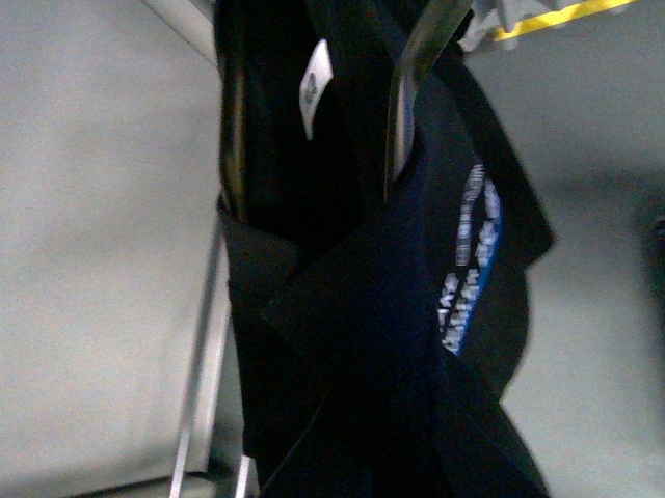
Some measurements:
Range to the shirt @ x=353, y=342? (in millimetres)
Answer: 65 mm
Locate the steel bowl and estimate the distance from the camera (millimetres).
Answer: I don't see any steel bowl in this image.
The surface at x=330, y=350 is how far from the camera? (in millimetres)
Answer: 66 mm
